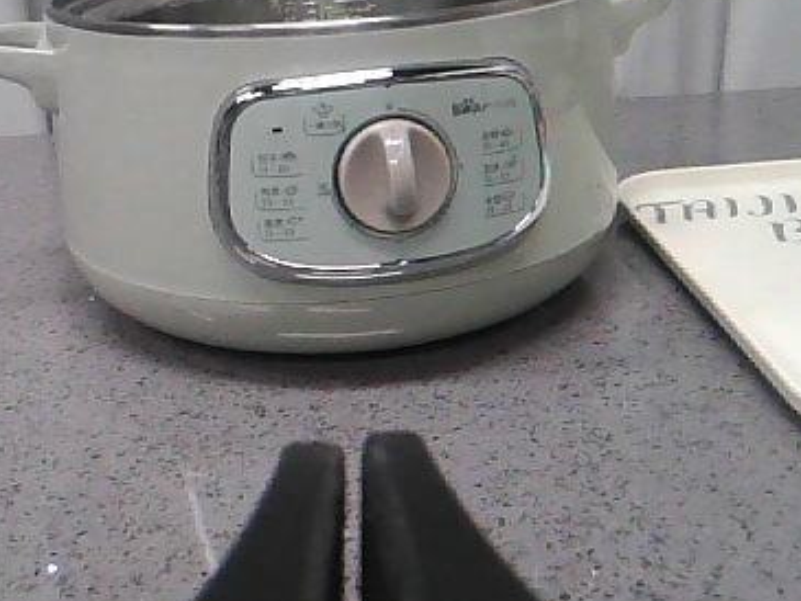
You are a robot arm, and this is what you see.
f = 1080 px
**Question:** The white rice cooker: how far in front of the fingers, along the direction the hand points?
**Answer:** 249 mm

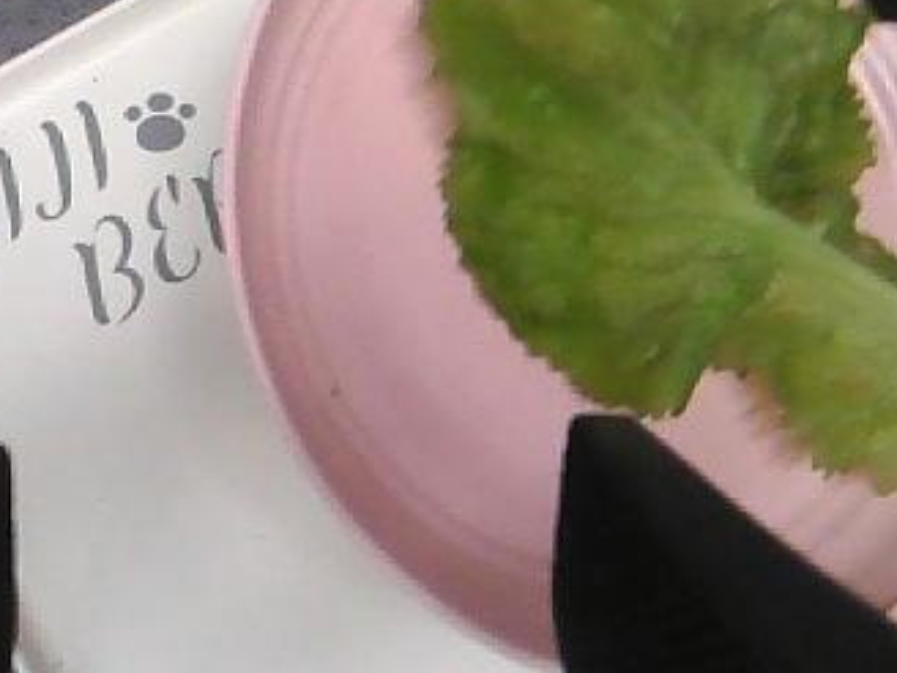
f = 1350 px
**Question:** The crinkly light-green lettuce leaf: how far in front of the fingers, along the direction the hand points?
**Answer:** 183 mm

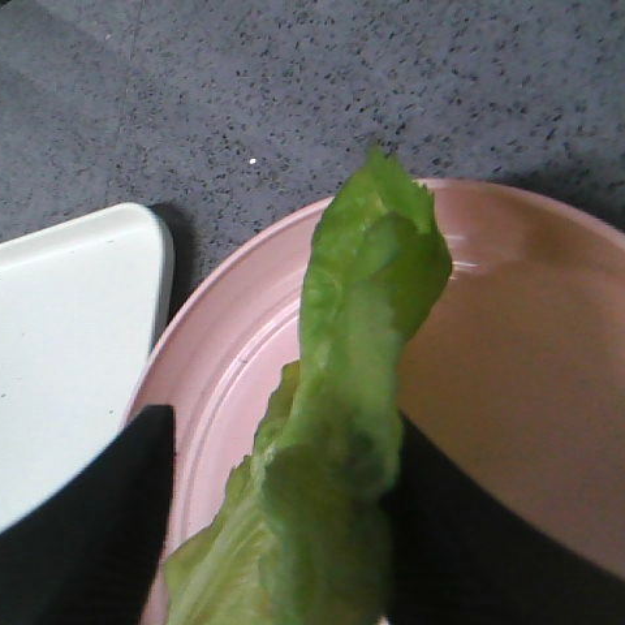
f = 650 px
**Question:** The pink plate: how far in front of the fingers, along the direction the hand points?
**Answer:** 47 mm

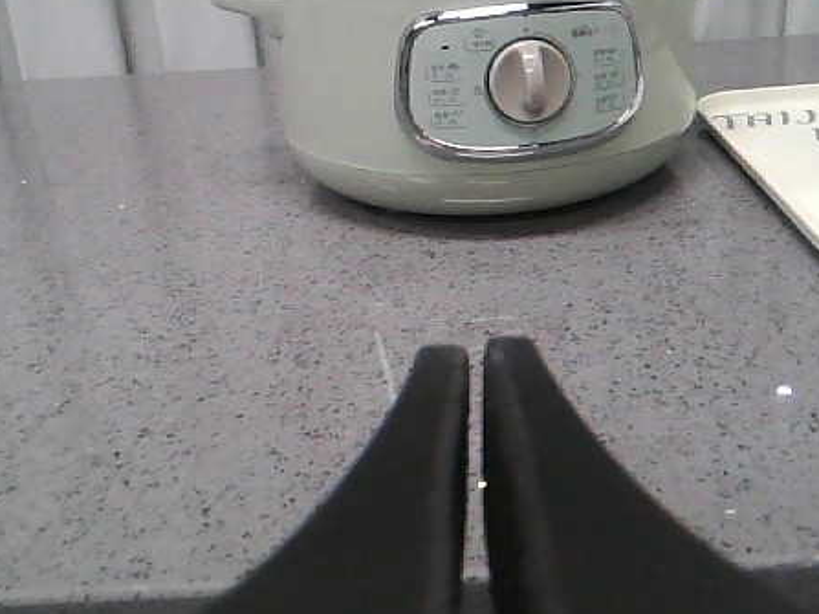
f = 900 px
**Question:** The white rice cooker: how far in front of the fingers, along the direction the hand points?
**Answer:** 309 mm

